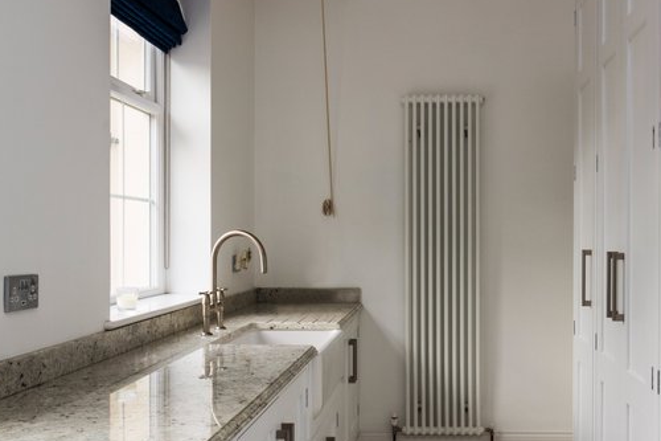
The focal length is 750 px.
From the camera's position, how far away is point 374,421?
4410 mm

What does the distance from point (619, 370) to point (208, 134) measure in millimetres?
2131

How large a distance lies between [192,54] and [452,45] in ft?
5.18

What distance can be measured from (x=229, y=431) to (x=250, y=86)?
315 cm

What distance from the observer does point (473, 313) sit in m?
4.24

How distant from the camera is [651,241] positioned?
6.74ft

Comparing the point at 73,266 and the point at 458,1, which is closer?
the point at 73,266

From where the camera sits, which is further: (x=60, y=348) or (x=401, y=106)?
(x=401, y=106)

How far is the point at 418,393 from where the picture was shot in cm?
431

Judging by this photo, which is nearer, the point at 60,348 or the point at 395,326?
the point at 60,348

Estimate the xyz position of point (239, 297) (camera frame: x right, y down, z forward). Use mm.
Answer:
(-461, 407, 4083)

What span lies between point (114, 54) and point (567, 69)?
254 cm

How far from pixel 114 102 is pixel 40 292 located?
4.22 feet

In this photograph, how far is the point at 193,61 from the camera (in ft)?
11.8

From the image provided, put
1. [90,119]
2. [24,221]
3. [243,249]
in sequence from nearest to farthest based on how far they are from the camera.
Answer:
[24,221] → [90,119] → [243,249]

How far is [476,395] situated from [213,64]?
7.58 ft

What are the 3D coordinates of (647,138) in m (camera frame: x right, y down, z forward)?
(0.93, -0.24, 2.10)

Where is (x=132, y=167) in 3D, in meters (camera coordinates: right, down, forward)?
(-0.83, -0.23, 3.34)

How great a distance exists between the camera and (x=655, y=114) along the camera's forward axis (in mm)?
2025

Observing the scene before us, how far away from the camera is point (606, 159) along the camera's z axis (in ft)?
8.66

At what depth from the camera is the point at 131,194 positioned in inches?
130

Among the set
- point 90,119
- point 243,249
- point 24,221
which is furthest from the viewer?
point 243,249

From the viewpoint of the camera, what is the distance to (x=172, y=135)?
3613mm
